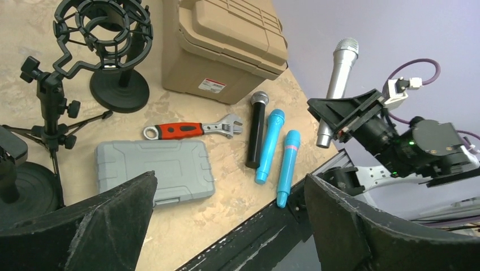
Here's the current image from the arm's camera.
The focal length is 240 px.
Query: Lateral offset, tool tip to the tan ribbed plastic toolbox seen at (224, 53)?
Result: Left 2.7 cm.
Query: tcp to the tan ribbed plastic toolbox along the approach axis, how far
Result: 33.5 cm.
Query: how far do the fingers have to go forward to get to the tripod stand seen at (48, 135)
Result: 14.1 cm.
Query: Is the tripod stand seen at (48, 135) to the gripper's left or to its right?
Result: Left.
